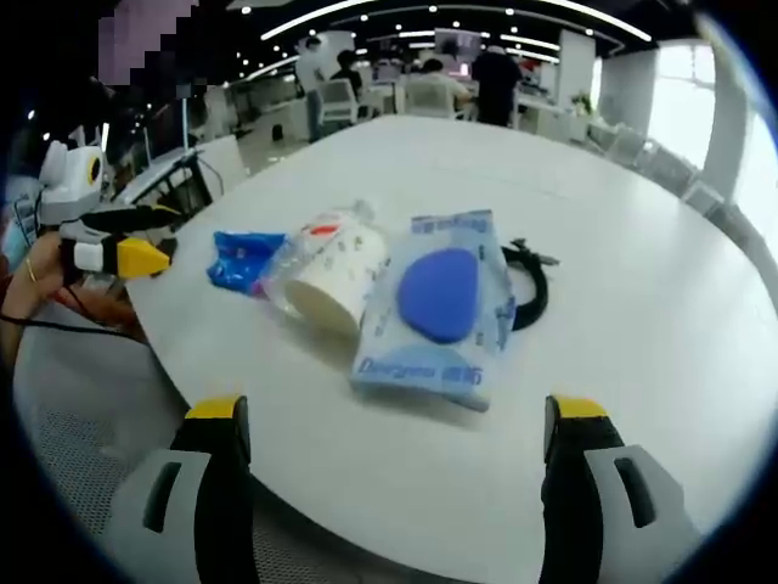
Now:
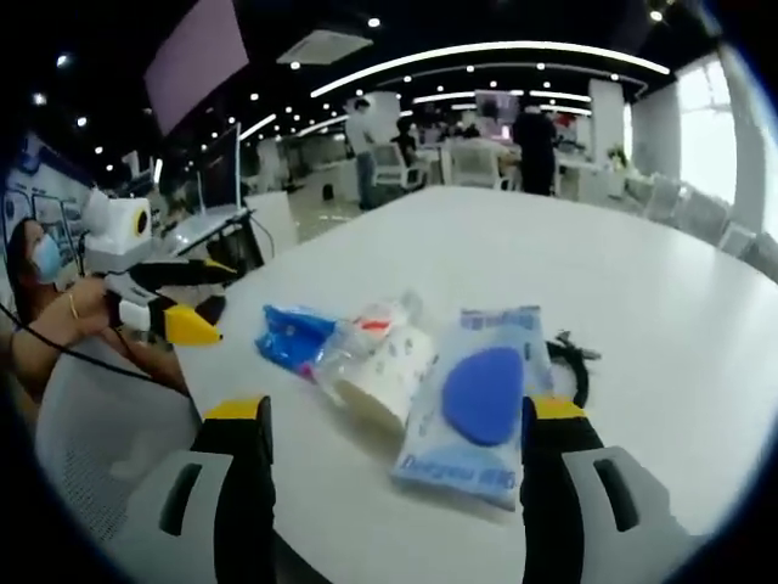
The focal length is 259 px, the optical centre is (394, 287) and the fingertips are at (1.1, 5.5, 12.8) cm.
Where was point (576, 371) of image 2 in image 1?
[535, 277]
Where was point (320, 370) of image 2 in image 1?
[270, 282]
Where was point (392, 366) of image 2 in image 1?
[341, 261]
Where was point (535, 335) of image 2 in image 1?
[489, 238]
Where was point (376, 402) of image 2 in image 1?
[326, 298]
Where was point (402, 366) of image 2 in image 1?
[352, 262]
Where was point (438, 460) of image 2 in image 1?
[398, 361]
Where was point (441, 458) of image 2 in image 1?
[401, 359]
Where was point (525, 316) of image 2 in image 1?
[478, 221]
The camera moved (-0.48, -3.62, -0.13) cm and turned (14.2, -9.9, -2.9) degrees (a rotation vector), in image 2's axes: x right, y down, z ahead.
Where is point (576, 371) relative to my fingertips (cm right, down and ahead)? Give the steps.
Same point in image 1: (535, 277)
Lens distortion: too large to triangulate
Depth by eye ≈ 22.0 cm
Right of the camera ≈ 20.0 cm
Down from the camera ≈ 9.3 cm
From the fingertips = (right, down, depth) - fingertips = (20.0, 9.3, 22.0) - (1.1, 5.5, 12.8) = (18.9, 3.8, 9.2) cm
Is that point where the fingertips would close? no
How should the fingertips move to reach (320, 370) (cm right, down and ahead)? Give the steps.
Same point in image 1: (270, 282)
Lens distortion: too large to triangulate
Depth by eye ≈ 26.7 cm
Right of the camera ≈ -8.2 cm
Down from the camera ≈ 9.2 cm
From the fingertips = (right, down, depth) - fingertips = (-8.2, 9.2, 26.7) - (1.1, 5.5, 12.8) = (-9.3, 3.7, 13.9) cm
Is that point where the fingertips would close? no
